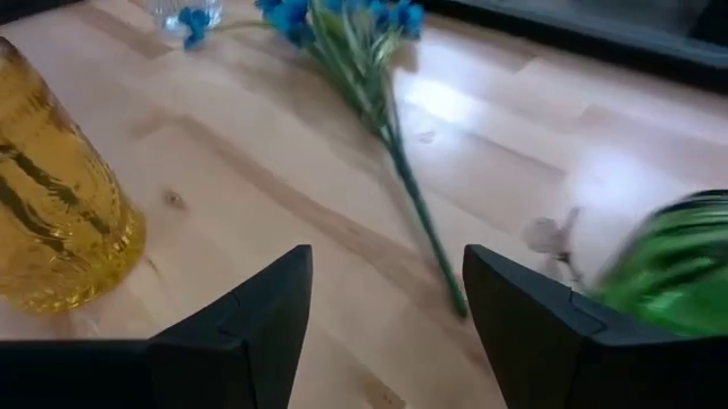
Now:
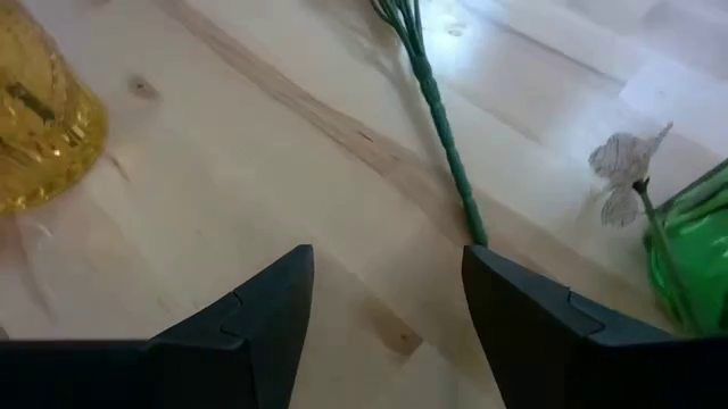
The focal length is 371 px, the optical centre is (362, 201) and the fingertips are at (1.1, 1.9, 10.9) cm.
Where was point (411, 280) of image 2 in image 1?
[395, 350]
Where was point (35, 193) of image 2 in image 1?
[88, 292]
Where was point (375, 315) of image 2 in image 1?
[363, 383]
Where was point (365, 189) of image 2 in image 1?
[356, 275]
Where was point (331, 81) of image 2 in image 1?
[328, 185]
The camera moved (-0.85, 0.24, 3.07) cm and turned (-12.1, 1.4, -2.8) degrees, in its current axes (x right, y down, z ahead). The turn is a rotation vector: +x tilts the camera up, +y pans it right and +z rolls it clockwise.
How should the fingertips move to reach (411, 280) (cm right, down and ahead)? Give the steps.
Match in image 1: (395, 350)
Lens distortion: small
Without the rotation = (395, 350) rotated by (12.1, -1.4, 2.8) degrees = (379, 266)
Parallax in x = 379 − 411 = -32 px
Pixels from centre = 379 − 362 = 17 px
Depth = (focal length × move right − pixels from centre × move ahead) / parallax = (371 × (-0.85) − 17 × 3.07) / (-32) = (-315.35 − 52.19) / (-32) = -367.54 / (-32) = 11.5 cm
Right of the camera = (x − centre x) × depth / focal length = (411 − 362) × 11.5 / 371 = 1.5 cm
Down from the camera = (y − centre y) × depth / focal length = (280 − 201) × 11.5 / 371 = 2.4 cm
From the fingertips = (right, down, depth) − fingertips = (1.5, 2.4, 11.5) − (1.1, 1.9, 10.9) = (0.4, 0.5, 0.6) cm
Is that point where the fingertips would close? yes
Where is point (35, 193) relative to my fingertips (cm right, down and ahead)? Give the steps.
Match in image 1: (88, 292)
Lens distortion: small
Without the rotation = (88, 292) rotated by (12.1, -1.4, 2.8) degrees = (79, 199)
Parallax in x = 79 − 35 = 44 px
Pixels from centre = 79 − 362 = -283 px
Depth = (focal length × move right − pixels from centre × move ahead) / parallax = (371 × (-0.85) − (-283) × 3.07) / 44 = (-315.35 − (-868.81)) / 44 = 553.46 / 44 = 12.6 cm
Right of the camera ≈ -11.3 cm
Down from the camera ≈ -0.3 cm
From the fingertips = (right, down, depth) − fingertips = (-11.3, -0.3, 12.6) − (1.1, 1.9, 10.9) = (-12.4, -2.2, 1.7) cm
Is that point where the fingertips would close? no
